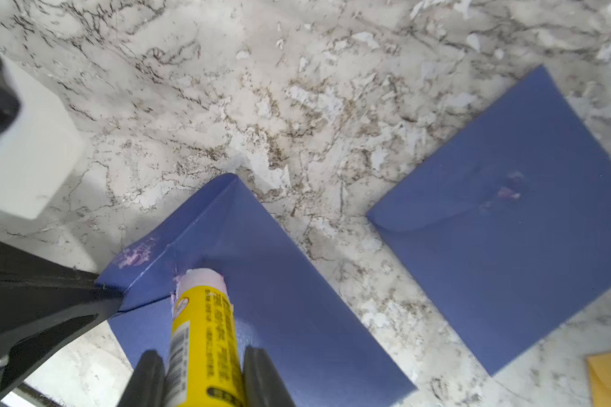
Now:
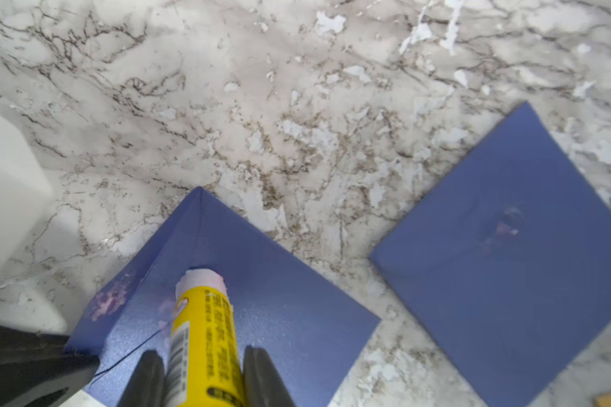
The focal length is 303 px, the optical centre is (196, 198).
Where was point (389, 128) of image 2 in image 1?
[394, 93]
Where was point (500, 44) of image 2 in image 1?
[520, 5]
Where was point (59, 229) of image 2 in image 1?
[90, 183]
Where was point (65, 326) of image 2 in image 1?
[96, 266]
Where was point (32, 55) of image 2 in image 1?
[66, 29]
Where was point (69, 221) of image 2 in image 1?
[98, 177]
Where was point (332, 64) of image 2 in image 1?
[341, 30]
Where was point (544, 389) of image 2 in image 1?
[534, 345]
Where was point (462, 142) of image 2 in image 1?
[469, 107]
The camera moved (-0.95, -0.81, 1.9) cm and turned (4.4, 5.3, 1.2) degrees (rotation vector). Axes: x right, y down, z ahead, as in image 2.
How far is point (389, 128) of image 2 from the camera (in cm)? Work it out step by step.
Same point in image 1: (394, 93)
Lens distortion: small, but non-square pixels can throw off triangulation
Depth ~ 15.6 cm
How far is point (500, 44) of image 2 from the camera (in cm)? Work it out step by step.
Same point in image 1: (520, 5)
Lens distortion: small, but non-square pixels can throw off triangulation
Depth ~ 15.7 cm
